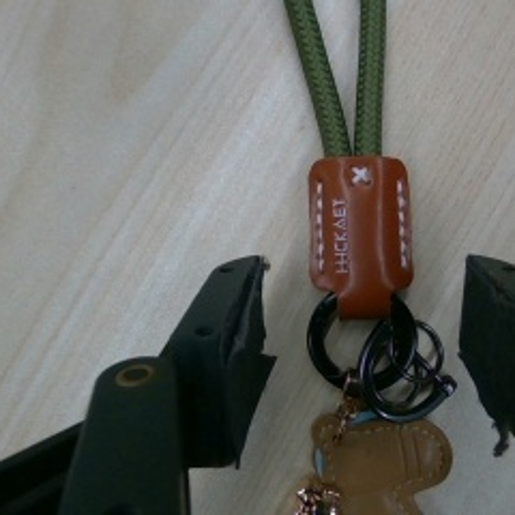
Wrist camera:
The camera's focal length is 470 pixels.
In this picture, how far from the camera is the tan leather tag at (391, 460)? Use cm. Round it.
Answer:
about 11 cm
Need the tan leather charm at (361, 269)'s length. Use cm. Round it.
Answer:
about 4 cm
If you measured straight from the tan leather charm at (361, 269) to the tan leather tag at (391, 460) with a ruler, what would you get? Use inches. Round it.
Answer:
about 2 in
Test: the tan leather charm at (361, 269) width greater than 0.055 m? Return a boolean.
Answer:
false
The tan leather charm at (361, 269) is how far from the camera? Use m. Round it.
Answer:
about 0.11 m
